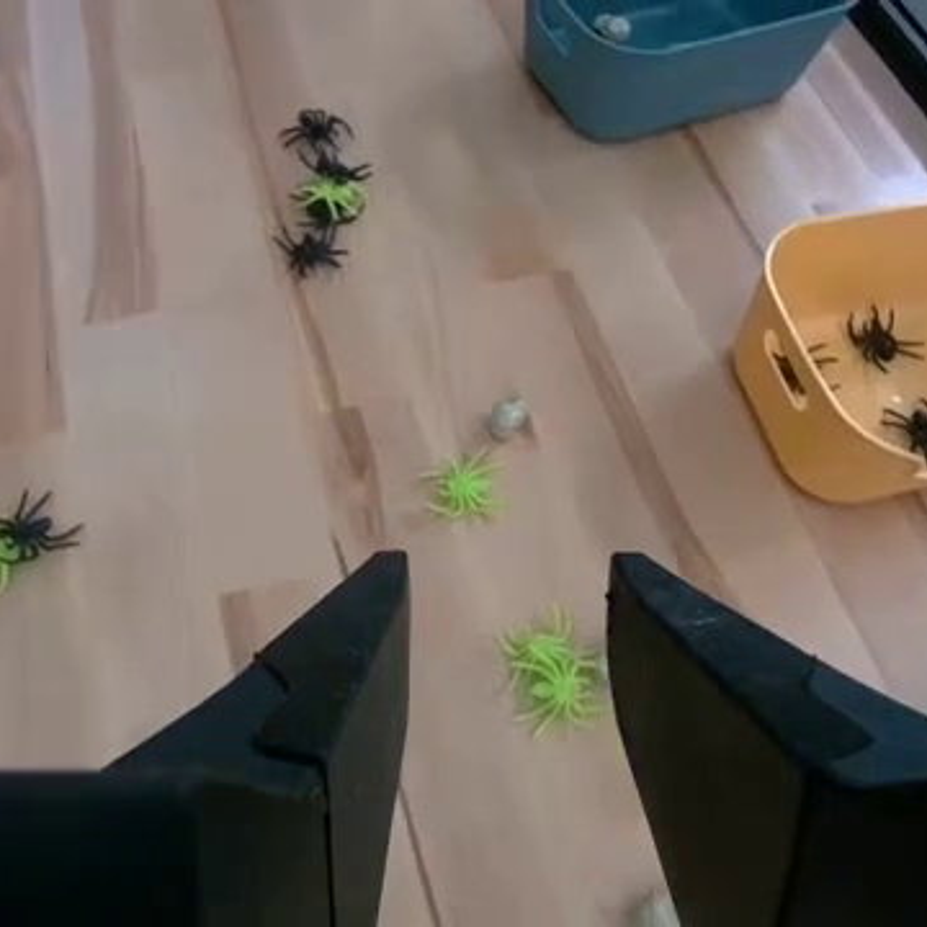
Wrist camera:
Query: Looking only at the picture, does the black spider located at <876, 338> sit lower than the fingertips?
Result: no
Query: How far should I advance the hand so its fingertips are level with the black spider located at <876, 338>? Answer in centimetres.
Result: 26.0cm
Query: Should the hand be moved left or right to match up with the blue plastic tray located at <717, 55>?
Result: right
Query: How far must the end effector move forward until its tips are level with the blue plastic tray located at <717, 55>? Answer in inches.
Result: 12.6in
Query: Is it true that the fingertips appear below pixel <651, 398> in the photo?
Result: yes
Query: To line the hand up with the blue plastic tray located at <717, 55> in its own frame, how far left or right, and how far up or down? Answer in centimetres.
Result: 11.1cm right; 9.2cm up
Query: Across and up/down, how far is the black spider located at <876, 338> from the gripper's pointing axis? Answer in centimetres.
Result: 17.6cm right; 2.4cm down
